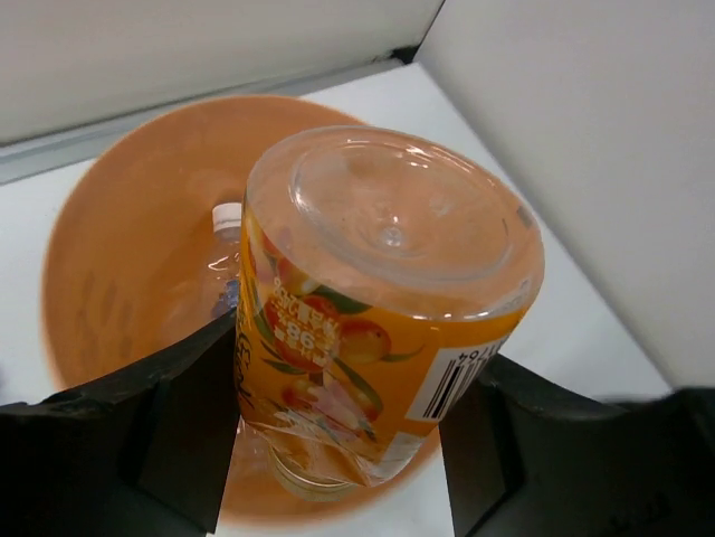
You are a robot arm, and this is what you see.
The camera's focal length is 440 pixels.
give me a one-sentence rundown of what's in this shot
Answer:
A black gripper holds a clear-bottomed container with an orange label over an orange bowl that has a clear, white-capped bottle in it, on a white surface.
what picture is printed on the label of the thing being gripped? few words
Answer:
Orange fruit with green leaves
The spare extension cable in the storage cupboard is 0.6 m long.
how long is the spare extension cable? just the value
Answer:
0.6 m
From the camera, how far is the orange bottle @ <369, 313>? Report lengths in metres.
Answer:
0.074
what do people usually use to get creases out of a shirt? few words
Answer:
A clothes iron
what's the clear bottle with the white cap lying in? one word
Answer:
Bowl
